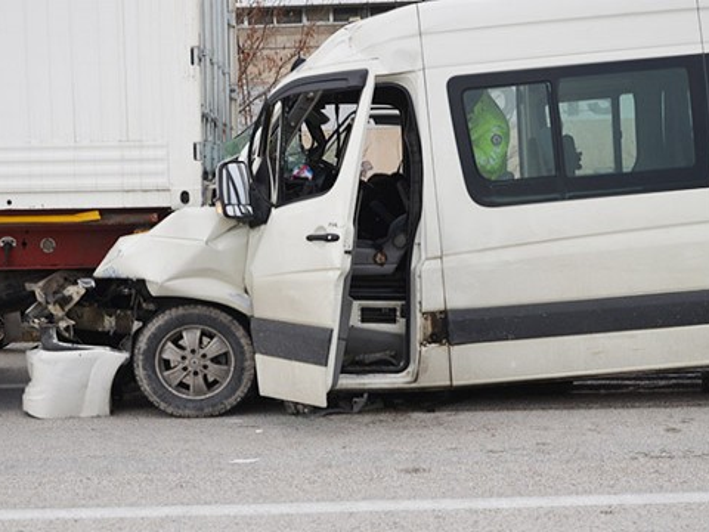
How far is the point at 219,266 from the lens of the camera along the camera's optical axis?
27.0 feet

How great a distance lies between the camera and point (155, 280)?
8089 mm

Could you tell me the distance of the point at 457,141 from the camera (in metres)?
7.99

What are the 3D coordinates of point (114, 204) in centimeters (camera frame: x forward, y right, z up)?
(827, -148, 38)

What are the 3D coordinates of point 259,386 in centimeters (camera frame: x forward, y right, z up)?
(803, -57, -72)

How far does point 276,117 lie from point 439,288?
1.53 metres

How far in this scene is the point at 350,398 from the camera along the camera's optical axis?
27.9ft

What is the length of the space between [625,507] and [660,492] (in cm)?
32

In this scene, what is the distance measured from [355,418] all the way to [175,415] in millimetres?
1125

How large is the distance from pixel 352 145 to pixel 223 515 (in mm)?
2669

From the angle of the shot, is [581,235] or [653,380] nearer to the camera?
[581,235]

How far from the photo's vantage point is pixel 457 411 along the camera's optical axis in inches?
328

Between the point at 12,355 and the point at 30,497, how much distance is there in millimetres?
6268

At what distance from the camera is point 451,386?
319 inches

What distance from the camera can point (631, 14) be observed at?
795 cm

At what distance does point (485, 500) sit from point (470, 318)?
2.06m

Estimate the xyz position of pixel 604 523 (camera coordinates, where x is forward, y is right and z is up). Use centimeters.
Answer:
(561, 104, -107)

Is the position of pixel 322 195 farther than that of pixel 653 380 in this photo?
No

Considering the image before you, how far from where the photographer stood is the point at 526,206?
7.93 meters

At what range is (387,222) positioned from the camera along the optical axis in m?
8.42
